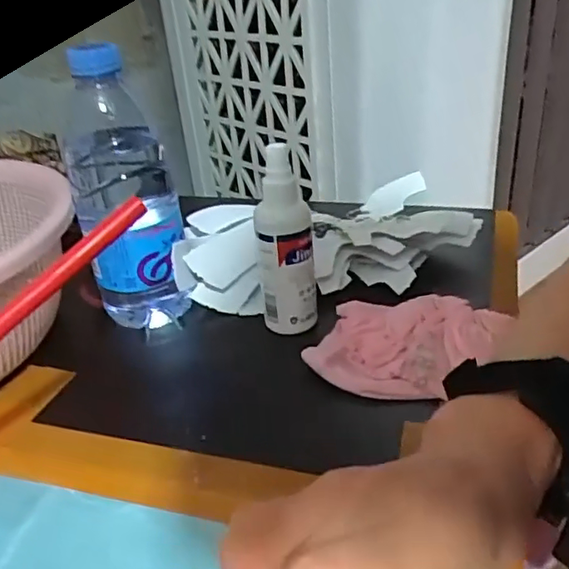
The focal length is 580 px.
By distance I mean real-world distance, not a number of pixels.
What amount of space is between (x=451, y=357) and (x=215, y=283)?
182 millimetres

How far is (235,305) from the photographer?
45.4cm

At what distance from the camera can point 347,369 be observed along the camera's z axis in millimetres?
370

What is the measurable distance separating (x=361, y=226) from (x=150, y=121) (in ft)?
2.71

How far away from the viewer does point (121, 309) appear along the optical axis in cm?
43.9

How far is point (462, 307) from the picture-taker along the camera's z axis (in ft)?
1.34

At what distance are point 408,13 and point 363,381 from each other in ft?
1.45

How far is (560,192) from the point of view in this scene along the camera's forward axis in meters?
0.92

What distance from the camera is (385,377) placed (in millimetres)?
363

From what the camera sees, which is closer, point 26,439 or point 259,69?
point 26,439

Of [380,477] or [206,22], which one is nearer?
[380,477]

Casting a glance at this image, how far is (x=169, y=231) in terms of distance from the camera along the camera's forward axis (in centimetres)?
41.5

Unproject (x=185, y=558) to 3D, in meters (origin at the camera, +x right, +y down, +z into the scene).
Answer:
(-0.046, 0.127, 0.271)

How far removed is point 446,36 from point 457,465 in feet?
2.11

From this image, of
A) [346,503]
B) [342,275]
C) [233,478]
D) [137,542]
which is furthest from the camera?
[342,275]

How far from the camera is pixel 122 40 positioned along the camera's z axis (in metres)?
1.08

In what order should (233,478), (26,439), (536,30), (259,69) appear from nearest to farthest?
(233,478) < (26,439) < (536,30) < (259,69)

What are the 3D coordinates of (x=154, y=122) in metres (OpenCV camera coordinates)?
(-0.266, -0.330, 1.194)

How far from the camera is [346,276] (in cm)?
47.0

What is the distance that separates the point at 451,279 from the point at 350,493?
1.128 feet

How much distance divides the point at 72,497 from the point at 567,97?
2.510 feet

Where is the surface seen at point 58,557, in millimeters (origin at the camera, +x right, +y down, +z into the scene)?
(-108, 130, 279)

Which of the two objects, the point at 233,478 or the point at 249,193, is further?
the point at 249,193
